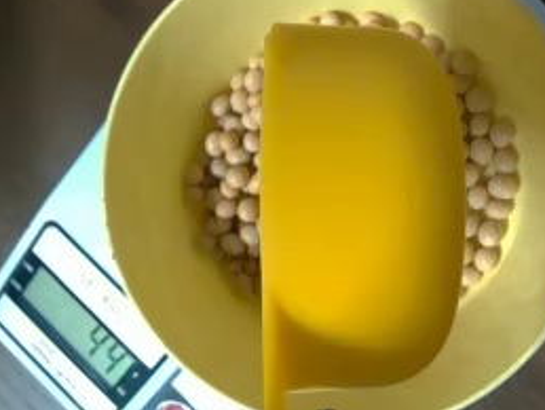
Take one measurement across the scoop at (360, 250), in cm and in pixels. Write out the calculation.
True span ~ 2.9 cm
Opposite edges: (269, 250), (461, 250)
Span in the image = 461 - 269 = 192 px
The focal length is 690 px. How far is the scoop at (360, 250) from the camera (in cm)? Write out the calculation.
Distance from the camera = focal length * true span / span in the image = 690 * 2.9 / 192 = 10.4 cm
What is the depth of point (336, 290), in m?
0.097
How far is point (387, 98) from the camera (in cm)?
10.1
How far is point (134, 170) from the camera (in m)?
0.185
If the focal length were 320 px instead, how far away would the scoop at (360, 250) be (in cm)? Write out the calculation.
Distance from the camera = focal length * true span / span in the image = 320 * 2.9 / 192 = 4.8 cm
